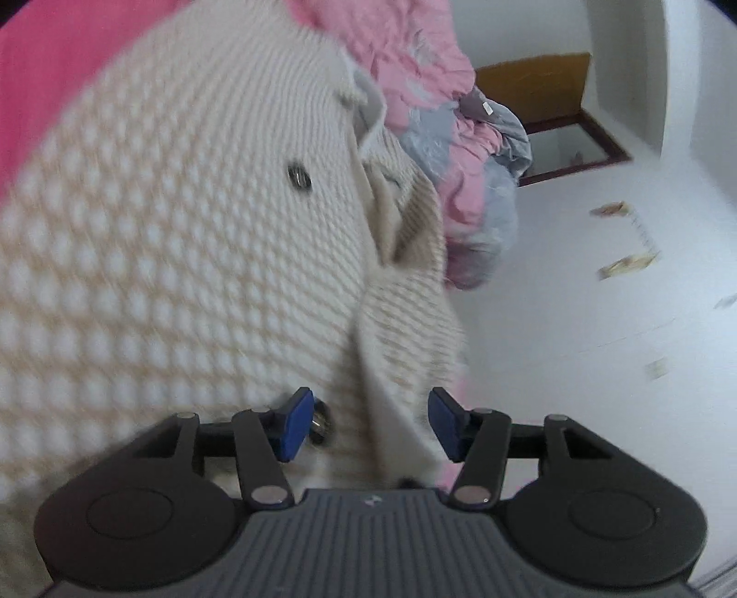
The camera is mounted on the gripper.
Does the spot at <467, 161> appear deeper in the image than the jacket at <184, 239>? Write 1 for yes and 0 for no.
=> 1
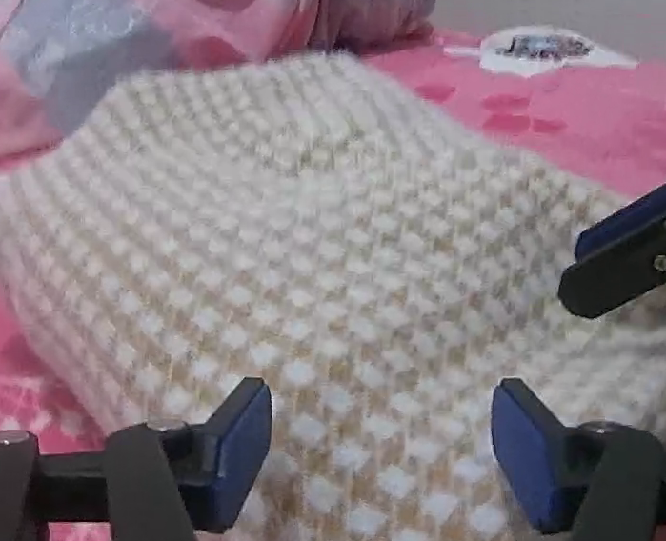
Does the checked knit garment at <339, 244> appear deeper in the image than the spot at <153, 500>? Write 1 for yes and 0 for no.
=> 1
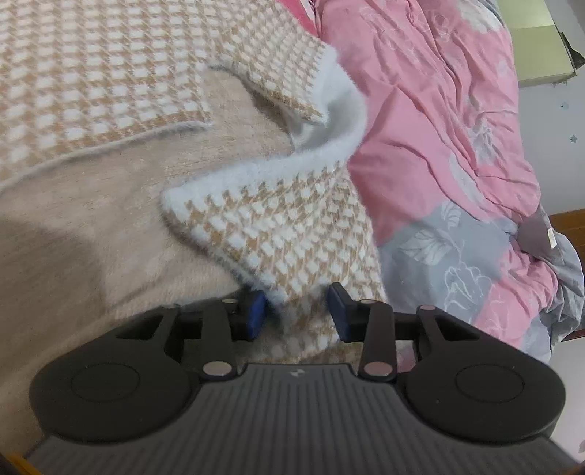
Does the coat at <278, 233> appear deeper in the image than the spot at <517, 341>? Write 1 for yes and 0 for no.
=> 0
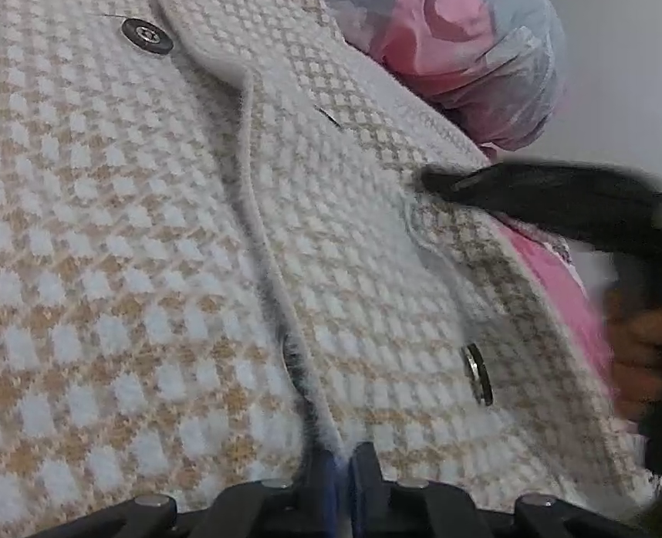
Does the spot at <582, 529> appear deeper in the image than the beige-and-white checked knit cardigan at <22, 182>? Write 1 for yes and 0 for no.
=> 0
